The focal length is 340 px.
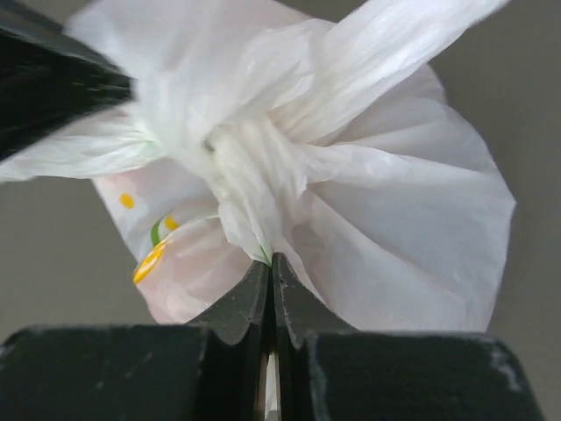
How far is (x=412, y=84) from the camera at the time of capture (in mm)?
213

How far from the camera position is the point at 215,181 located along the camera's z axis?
0.148 m

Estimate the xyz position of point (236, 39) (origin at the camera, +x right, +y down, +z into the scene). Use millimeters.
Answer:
(-20, -76, 147)

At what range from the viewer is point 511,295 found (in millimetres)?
257

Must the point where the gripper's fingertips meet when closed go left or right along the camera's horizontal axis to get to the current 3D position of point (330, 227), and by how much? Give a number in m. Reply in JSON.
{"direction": "right", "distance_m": 0.031}

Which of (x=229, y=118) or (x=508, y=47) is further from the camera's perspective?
(x=508, y=47)

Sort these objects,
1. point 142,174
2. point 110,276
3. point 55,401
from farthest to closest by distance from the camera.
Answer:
point 110,276
point 142,174
point 55,401

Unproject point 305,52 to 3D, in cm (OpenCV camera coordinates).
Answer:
(1.0, -6.8, 14.0)

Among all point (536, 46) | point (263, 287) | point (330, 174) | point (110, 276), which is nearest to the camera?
point (263, 287)

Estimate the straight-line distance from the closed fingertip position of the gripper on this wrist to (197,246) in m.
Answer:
0.043

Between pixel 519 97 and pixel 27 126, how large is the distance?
319mm

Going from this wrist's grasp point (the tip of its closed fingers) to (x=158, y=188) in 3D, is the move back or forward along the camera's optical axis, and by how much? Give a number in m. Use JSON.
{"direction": "forward", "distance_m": 0.064}

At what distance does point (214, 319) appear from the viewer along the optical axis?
0.079 m

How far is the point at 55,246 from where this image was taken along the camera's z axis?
1.113 feet

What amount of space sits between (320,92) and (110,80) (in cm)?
8.7

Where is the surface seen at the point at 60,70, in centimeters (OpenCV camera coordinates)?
(-8.1, -5.3, 12.2)

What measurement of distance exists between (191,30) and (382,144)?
0.114m

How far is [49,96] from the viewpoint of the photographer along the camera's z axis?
0.413ft

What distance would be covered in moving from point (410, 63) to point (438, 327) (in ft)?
0.488

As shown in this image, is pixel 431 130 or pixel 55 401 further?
pixel 431 130

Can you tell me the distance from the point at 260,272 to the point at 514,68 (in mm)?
276

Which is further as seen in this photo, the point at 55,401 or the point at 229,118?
the point at 229,118

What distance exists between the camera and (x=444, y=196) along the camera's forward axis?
0.669ft

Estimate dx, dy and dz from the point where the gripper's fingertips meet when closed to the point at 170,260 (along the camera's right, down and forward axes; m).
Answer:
(-0.051, 0.002, 0.020)

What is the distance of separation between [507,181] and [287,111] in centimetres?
20.5

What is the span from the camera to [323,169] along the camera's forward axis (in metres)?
0.167

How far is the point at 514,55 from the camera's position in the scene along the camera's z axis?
10.41 inches
